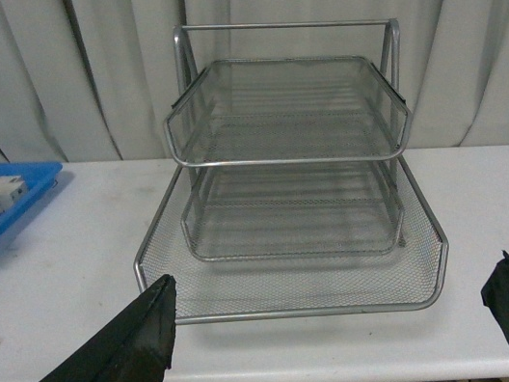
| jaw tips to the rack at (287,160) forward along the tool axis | 28.4 centimetres |
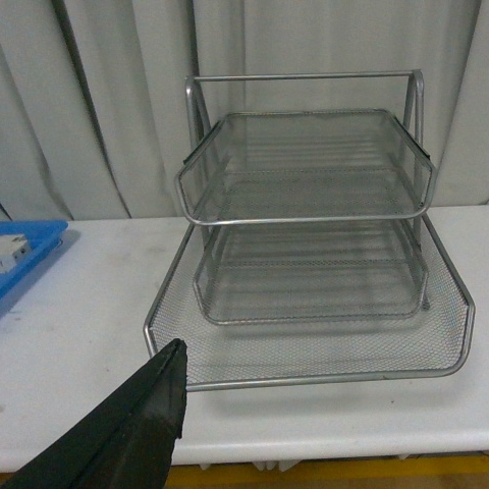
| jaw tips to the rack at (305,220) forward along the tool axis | 27.9 centimetres |
